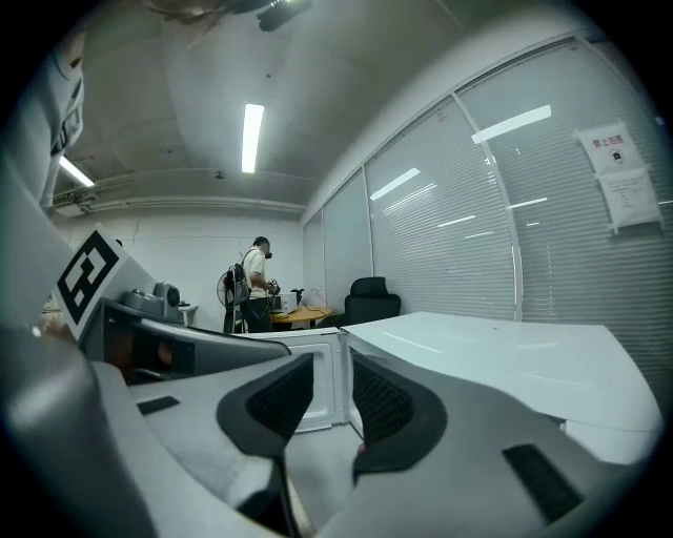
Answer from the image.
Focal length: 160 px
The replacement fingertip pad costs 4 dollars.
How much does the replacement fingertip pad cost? The replacement fingertip pad costs 4 dollars.
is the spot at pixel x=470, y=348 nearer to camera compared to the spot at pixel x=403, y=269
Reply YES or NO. YES
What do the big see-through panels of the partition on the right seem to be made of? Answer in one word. Glass
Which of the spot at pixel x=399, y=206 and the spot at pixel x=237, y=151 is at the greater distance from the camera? the spot at pixel x=237, y=151
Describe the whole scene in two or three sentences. A wide fisheye view shows an indoor workspace with strip lights on the ceiling and a partition with blinds along the right side. A gripper with dark textured fingertips fills the foreground, next to a large white surface. In the background, a person wearing a backpack stands by a table.
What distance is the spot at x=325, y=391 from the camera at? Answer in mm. around 297 millimeters
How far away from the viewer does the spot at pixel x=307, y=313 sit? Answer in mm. around 1889 millimeters
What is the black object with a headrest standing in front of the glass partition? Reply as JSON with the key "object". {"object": "office chair"}
